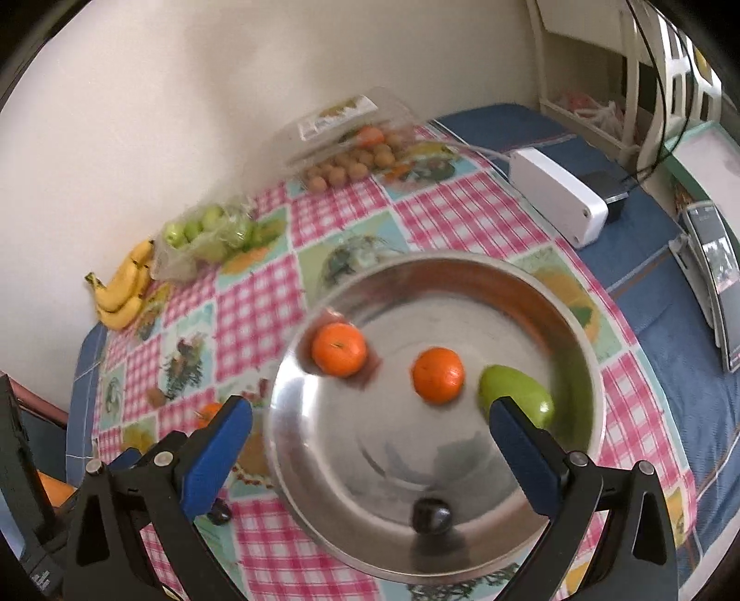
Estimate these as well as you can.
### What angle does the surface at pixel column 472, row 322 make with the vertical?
79°

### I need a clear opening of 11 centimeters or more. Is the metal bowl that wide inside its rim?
Yes

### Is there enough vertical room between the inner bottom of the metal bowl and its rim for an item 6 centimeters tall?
No

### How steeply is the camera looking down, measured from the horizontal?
54°

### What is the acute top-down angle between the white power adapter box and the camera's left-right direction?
69°

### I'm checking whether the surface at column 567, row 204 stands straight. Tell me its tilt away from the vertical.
7°

